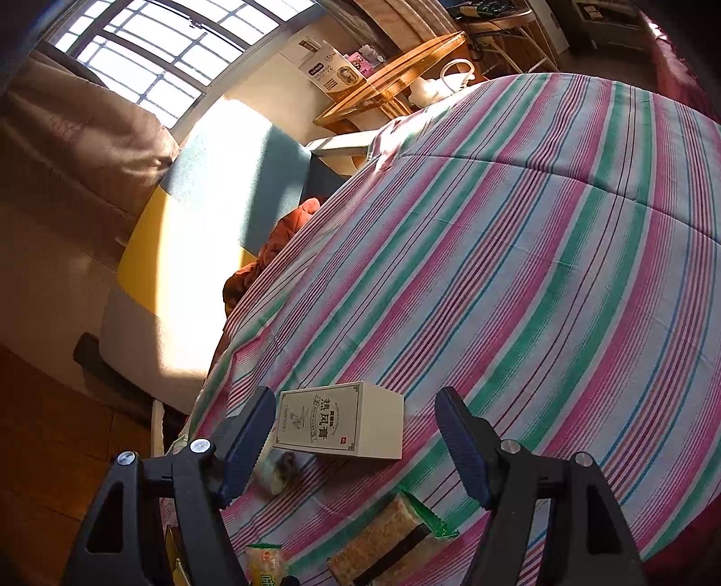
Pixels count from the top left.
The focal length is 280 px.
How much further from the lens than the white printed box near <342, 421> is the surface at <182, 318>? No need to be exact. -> The depth gap between the white printed box near <342, 421> and the farther surface at <182, 318> is 0.67 m.
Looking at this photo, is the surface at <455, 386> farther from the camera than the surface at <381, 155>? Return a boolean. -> false
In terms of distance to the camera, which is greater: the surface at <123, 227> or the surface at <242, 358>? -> Of the two, the surface at <123, 227> and the surface at <242, 358>, the farther is the surface at <123, 227>.
